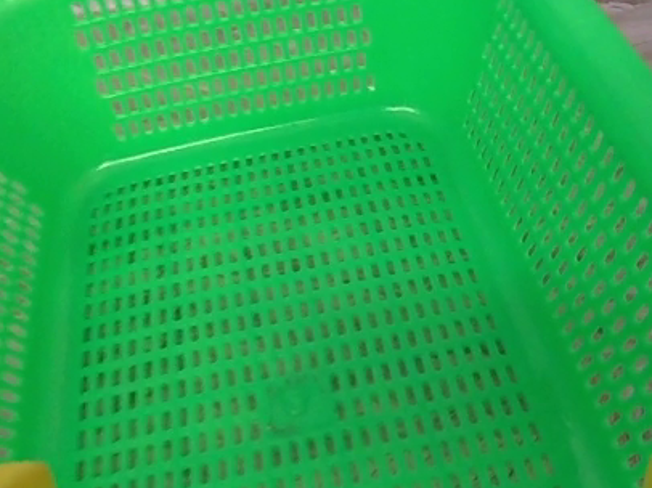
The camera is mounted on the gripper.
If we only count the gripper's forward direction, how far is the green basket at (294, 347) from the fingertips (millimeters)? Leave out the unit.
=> 141
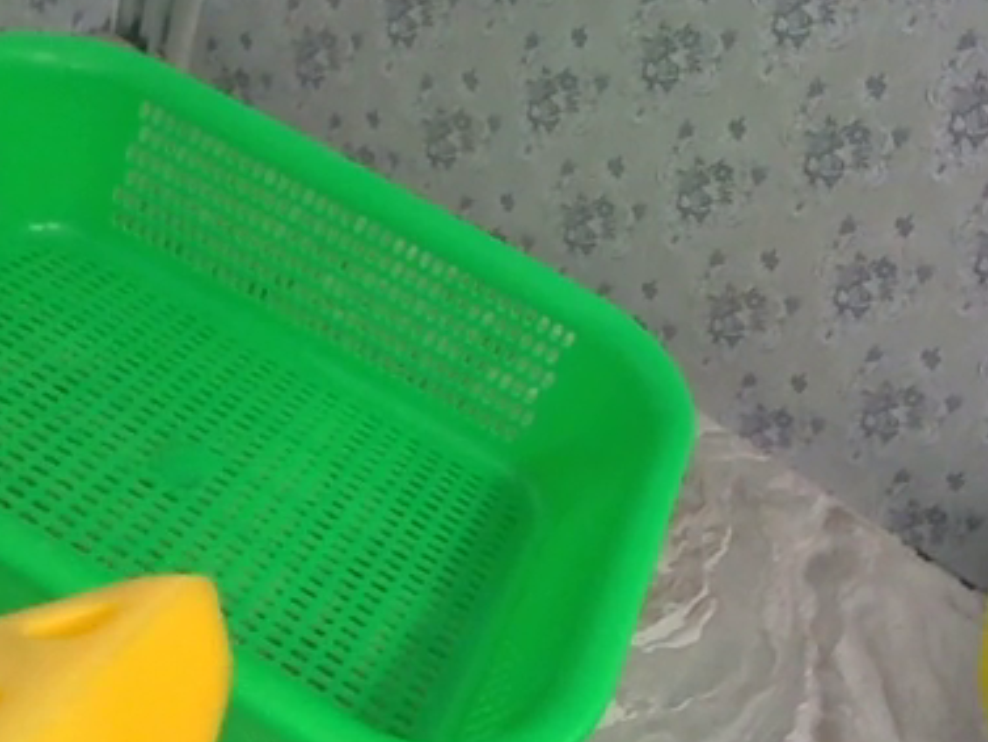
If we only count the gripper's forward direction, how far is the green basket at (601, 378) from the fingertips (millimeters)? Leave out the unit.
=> 344
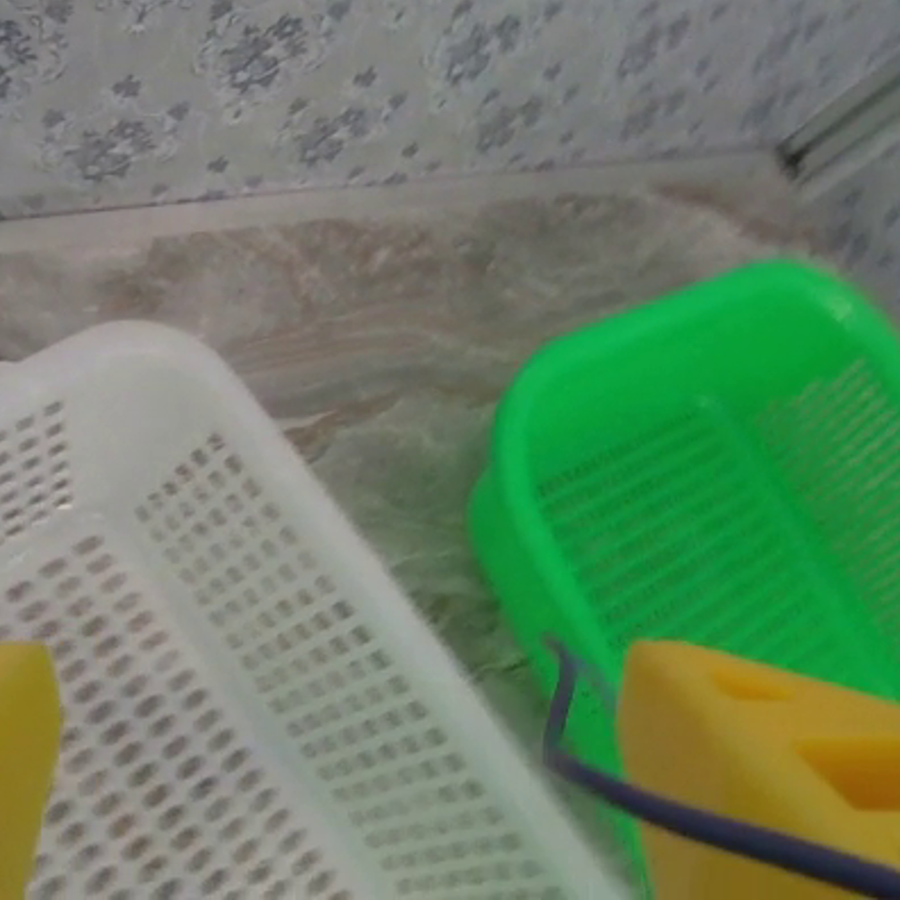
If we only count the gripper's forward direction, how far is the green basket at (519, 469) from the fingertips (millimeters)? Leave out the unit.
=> 226
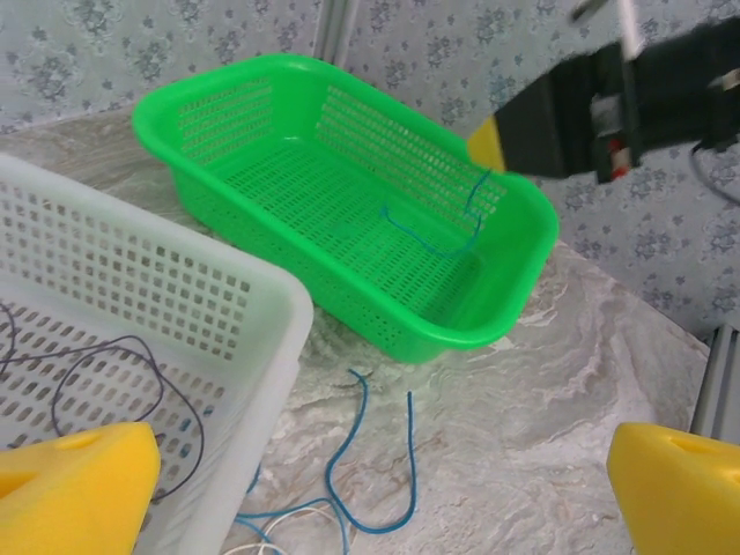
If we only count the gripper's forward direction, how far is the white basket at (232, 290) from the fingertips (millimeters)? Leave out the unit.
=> 208
